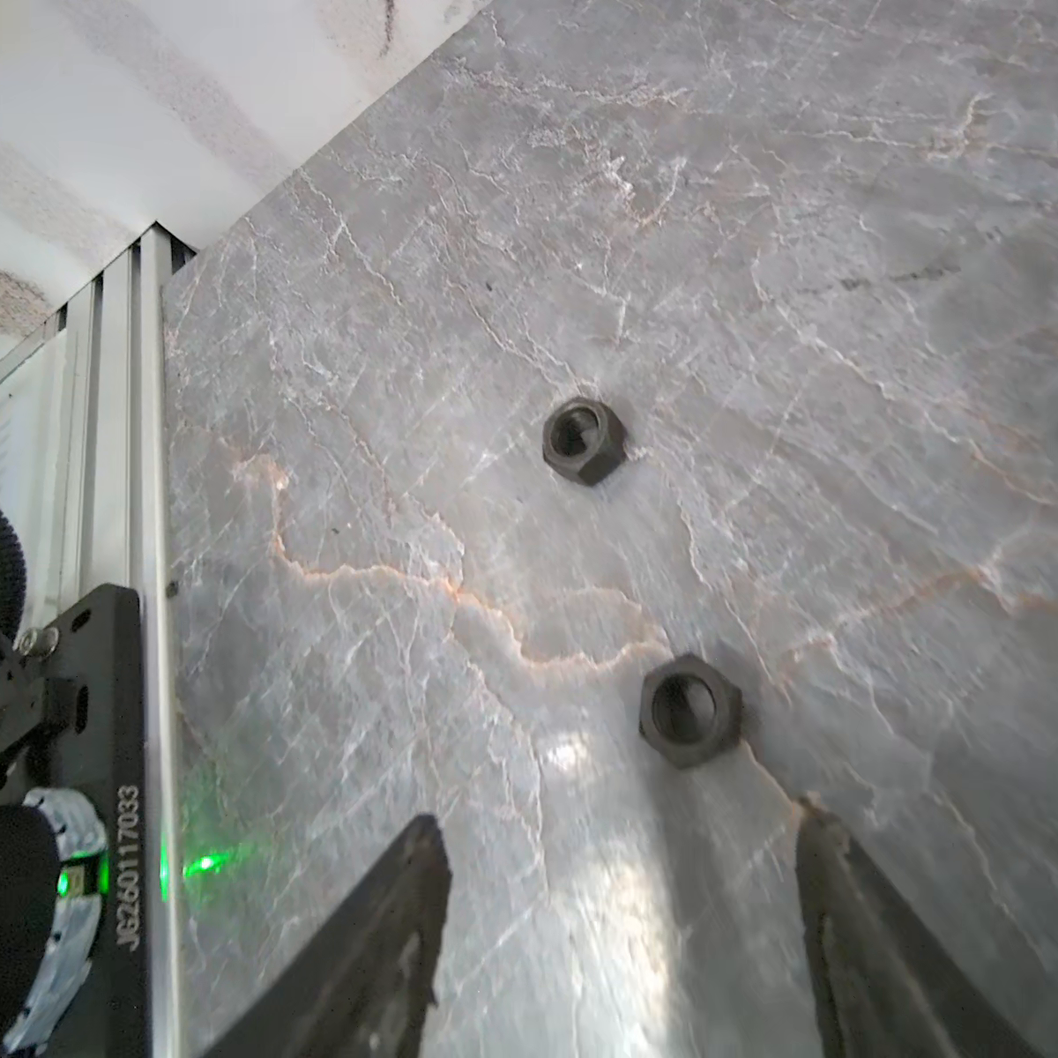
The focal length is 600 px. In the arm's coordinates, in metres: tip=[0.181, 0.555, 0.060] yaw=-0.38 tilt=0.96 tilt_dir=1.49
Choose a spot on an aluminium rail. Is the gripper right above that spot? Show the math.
Aluminium rail: at (130, 412)
Where the gripper would land: (691, 836)
Offset right in the image ≈ -0.262 m
Offset up in the image ≈ 0.166 m
Image right, in the arm's axes = (cos(yaw), sin(yaw)) = (cos(-0.38), sin(-0.38)) = (0.929, -0.371)
Image up, in the arm's axes = (-sin(yaw), cos(yaw)) = (0.371, 0.929)
Move = offset right × image right + offset up × image up = -0.262 × (0.929, -0.371) + 0.166 × (0.371, 0.929) = (-0.182, 0.251) m
New position = tip + move = (0.181, 0.555) + (-0.182, 0.251) = (-0.001, 0.806) m
Length of the move = √((-0.182)² + 0.251²) = 0.310 m
Lined up (within 0.02 m)? 0.310 ≥ 0.02, so no
